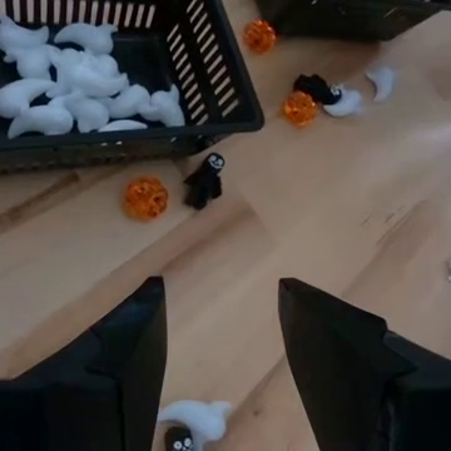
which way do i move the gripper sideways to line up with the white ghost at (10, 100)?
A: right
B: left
B
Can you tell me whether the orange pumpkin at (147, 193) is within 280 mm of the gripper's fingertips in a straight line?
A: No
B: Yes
B
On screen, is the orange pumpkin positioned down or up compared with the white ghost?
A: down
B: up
A
